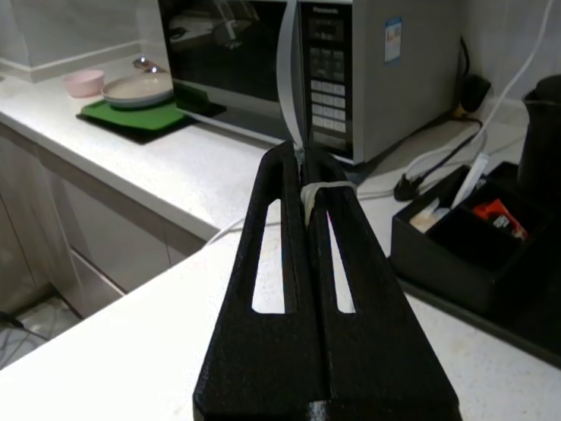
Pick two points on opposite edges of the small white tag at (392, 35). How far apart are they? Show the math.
Physical size ≈ 6.3 cm
Edge pixels: (392, 61), (393, 18)
Size in pixels = √((393 - 392)² + (61 - 18)²) = 43 px
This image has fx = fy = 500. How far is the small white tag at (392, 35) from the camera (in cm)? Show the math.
Distance = focal length · physical size / size in pixels = 500 · 6.3 / 43 = 73.3 cm
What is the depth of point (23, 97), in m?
1.406
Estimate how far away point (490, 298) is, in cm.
49.1
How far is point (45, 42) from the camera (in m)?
1.513
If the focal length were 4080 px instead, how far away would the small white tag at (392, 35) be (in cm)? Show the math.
Distance = focal length · physical size / size in pixels = 4080 · 6.3 / 43 = 597.8 cm
